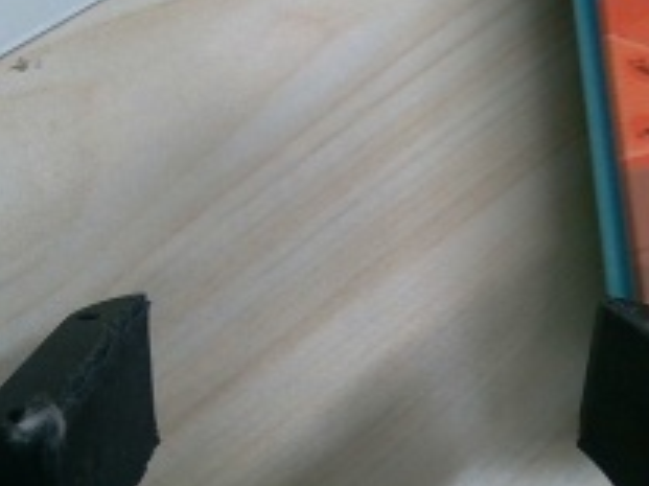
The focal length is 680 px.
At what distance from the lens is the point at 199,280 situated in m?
0.126

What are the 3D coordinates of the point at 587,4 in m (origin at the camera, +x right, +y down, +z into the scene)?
(0.049, -0.044, 0.130)

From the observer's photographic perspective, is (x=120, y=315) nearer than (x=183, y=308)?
Yes

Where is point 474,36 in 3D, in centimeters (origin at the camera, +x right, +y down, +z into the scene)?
(3.3, -4.6, 15.6)

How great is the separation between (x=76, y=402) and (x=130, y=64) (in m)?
0.087

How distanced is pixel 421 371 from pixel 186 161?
0.199 ft

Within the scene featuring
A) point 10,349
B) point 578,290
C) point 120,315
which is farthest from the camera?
point 578,290

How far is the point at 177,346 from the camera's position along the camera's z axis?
12.2 cm

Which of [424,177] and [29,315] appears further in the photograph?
[424,177]

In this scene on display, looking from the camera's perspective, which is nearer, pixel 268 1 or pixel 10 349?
pixel 10 349

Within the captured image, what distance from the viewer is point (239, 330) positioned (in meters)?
0.125

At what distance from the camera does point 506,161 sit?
147 mm

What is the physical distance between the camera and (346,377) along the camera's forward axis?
4.96 inches

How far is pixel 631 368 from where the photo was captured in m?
0.086

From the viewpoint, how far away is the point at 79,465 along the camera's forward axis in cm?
6.9

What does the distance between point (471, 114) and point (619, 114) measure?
3.7 cm

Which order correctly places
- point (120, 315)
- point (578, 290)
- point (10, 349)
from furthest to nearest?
point (578, 290) → point (10, 349) → point (120, 315)

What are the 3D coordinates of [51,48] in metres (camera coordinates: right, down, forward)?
(-0.053, -0.038, 0.135)

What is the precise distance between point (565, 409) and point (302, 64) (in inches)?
3.46

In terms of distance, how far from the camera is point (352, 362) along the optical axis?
12.7 cm

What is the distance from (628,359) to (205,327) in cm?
7.1

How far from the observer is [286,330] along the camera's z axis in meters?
0.127
